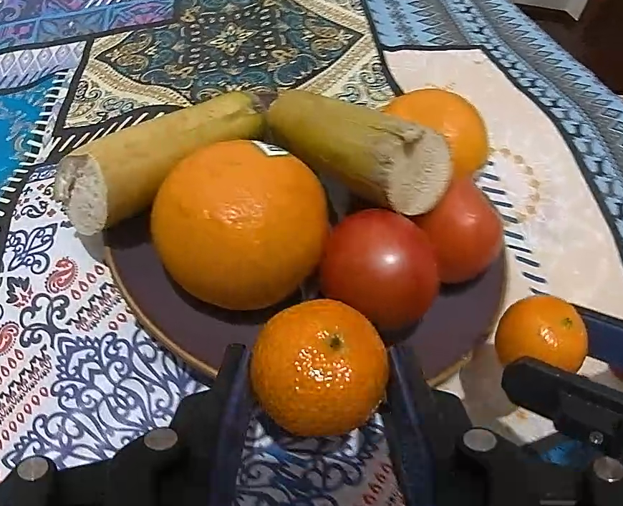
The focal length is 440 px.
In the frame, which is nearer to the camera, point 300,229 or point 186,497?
point 186,497

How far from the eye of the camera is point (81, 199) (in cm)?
15.3

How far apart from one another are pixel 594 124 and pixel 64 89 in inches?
14.80

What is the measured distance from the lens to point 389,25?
0.334 m

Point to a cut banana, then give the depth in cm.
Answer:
[358,152], 17.2 cm

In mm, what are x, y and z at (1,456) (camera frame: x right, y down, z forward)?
(-120, 79, 125)

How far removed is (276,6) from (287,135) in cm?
17.7

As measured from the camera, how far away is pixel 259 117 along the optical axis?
216 mm

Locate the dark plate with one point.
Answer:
(150, 295)

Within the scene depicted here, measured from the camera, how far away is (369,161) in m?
0.168

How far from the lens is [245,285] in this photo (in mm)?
150

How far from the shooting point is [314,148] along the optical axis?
0.638 ft

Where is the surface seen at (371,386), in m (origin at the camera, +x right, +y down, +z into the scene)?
(0.015, 0.034, 0.106)

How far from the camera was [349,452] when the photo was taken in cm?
15.0

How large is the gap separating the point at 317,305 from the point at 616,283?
19.5 centimetres

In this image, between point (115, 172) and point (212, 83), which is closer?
point (115, 172)

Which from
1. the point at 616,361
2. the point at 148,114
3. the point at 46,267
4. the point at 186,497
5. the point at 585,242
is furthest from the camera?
the point at 148,114

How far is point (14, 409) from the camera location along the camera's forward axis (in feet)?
0.453

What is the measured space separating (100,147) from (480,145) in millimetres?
174
